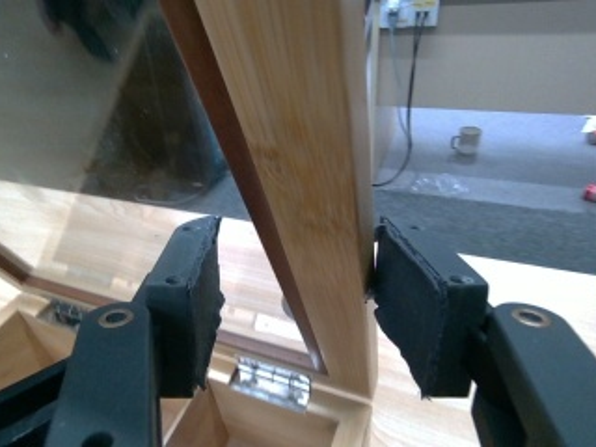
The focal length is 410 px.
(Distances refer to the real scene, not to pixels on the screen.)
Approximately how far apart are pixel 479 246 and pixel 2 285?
129.8 centimetres

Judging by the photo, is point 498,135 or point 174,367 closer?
point 174,367

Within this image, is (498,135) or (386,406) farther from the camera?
(498,135)

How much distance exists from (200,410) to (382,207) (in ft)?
4.632

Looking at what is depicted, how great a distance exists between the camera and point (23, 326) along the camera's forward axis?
0.246 meters

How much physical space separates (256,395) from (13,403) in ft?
0.468

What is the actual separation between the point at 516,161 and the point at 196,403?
6.003ft

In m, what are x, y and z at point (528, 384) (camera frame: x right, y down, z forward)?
(0.031, 0.022, 0.057)

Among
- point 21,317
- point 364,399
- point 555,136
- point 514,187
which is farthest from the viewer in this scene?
point 555,136

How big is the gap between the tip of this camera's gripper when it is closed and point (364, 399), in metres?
0.100

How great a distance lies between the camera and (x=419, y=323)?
79 mm

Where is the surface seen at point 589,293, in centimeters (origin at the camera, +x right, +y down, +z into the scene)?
(21.3, 5.1, 31.3)

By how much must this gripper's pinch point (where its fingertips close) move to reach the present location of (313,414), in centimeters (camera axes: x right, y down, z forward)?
(0.7, 7.7, 6.5)

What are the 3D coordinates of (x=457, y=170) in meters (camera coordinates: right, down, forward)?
(0.648, -0.218, 1.711)

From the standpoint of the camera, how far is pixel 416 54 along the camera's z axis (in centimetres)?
132.4

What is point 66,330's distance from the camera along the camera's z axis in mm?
231

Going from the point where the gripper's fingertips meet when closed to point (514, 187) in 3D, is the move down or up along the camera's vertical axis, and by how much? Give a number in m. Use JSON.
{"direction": "up", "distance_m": 0.143}

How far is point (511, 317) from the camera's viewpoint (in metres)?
0.069

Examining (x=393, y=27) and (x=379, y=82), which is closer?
(x=393, y=27)

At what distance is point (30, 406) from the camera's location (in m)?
0.059

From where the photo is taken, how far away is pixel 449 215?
4.864ft

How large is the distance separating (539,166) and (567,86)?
0.495m

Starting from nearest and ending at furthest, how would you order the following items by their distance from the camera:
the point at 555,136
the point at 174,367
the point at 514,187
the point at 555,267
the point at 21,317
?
1. the point at 174,367
2. the point at 21,317
3. the point at 555,267
4. the point at 514,187
5. the point at 555,136

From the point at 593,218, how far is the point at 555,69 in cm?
50.9

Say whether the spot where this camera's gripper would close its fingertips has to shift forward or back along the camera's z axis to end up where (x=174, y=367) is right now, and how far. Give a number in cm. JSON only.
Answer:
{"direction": "back", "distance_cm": 4.1}

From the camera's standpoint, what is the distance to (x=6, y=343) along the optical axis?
237 mm

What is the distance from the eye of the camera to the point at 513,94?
1.308 metres
